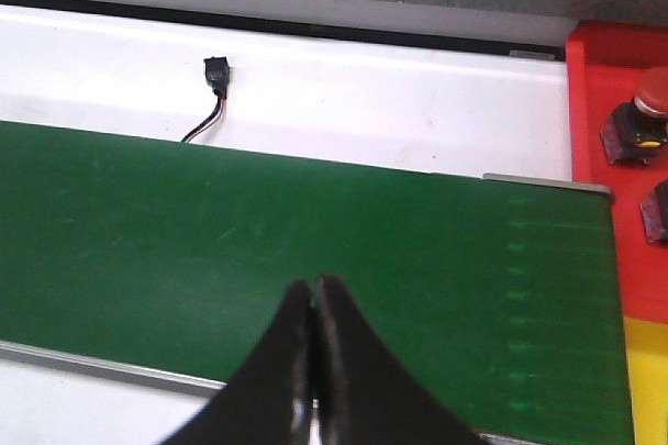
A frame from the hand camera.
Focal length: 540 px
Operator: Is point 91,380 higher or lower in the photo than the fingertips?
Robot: lower
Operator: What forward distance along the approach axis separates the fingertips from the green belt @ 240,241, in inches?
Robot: 7.8 inches
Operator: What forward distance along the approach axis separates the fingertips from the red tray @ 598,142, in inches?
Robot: 12.2 inches
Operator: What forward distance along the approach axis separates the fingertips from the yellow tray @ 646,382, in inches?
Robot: 6.9 inches
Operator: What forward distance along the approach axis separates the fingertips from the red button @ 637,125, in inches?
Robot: 10.8 inches
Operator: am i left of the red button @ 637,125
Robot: yes
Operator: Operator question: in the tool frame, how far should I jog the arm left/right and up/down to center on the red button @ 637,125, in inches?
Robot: right by 8.8 inches, down by 1.3 inches
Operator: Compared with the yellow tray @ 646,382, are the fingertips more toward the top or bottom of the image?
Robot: top
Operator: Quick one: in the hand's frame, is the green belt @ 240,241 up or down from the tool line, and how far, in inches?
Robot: down by 3.4 inches
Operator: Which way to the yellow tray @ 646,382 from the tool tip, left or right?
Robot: right
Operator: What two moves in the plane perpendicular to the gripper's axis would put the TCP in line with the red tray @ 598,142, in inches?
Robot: right by 8.6 inches, down by 2.2 inches
